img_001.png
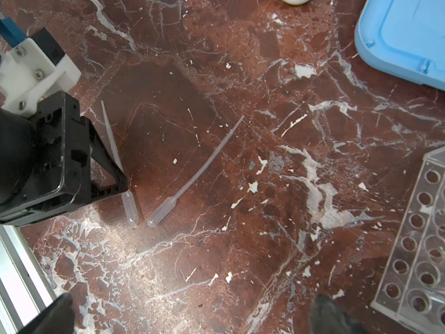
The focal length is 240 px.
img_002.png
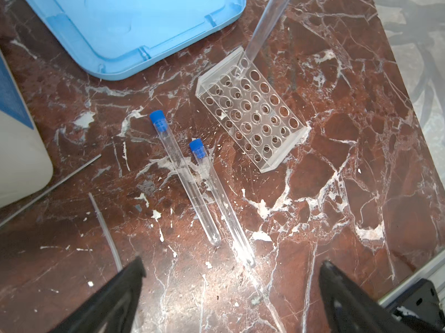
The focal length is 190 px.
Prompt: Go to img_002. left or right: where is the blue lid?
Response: left

